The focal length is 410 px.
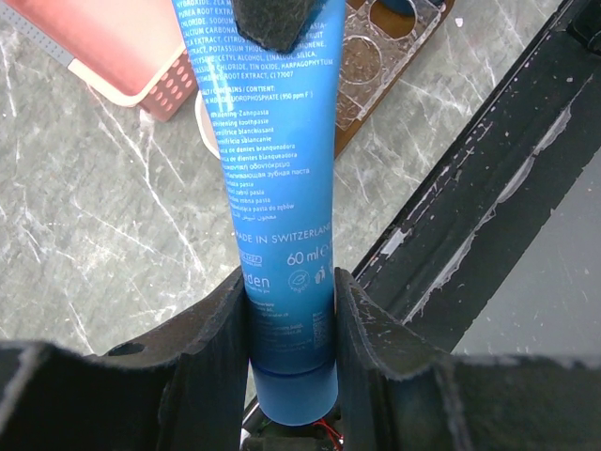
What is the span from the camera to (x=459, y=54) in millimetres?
420

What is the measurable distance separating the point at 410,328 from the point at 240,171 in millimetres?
342

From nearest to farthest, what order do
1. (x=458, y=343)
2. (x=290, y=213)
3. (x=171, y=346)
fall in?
(x=171, y=346)
(x=290, y=213)
(x=458, y=343)

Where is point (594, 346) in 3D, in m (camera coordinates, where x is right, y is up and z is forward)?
(0.301, -0.123, 0.399)

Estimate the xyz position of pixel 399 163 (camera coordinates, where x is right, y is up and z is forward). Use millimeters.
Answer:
(102, 63, 414)

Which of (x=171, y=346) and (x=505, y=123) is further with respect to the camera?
(x=505, y=123)

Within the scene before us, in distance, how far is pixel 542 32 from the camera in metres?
0.42

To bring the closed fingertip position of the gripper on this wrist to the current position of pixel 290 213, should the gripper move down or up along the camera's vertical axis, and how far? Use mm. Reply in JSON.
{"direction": "up", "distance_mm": 21}

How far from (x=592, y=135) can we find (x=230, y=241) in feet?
1.28

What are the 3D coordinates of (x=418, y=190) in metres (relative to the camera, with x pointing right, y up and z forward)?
(0.123, 0.037, 0.419)

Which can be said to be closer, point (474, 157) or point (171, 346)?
point (171, 346)

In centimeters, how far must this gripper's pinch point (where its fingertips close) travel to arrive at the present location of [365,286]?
26.8

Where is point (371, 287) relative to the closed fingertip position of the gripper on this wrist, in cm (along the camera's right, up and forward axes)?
(7.3, -4.4, 25.6)

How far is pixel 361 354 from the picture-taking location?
73 mm

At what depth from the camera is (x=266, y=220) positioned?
104mm

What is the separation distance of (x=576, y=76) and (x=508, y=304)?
251 mm

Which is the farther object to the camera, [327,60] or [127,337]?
[127,337]

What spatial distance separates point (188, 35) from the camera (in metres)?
0.09

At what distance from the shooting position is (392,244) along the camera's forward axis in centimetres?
40.9

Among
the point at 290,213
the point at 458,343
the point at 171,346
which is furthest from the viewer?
the point at 458,343

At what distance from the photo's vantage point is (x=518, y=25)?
42.1 centimetres

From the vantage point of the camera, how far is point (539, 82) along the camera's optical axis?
416 mm

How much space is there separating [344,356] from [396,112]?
38.5 cm

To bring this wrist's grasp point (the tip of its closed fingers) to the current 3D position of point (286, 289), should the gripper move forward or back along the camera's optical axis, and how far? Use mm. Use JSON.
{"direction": "back", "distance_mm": 38}

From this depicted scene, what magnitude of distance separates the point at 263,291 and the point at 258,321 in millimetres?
11

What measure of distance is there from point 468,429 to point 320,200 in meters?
0.08

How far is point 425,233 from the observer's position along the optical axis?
1.340 ft
